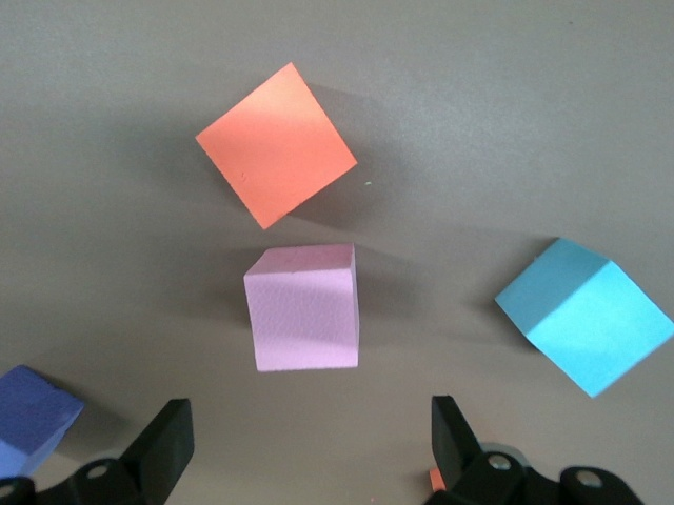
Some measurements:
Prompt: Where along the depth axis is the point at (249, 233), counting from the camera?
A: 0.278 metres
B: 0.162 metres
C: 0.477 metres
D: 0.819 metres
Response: A

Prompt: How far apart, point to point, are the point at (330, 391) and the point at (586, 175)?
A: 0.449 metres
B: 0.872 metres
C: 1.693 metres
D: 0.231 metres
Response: D

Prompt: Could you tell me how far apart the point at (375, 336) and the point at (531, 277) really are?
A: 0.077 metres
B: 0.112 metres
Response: B

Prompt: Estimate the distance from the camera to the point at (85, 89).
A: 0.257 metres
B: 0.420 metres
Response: A

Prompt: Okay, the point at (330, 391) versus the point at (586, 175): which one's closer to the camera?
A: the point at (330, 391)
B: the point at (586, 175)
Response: B

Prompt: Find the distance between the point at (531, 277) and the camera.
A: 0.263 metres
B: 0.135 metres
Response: A

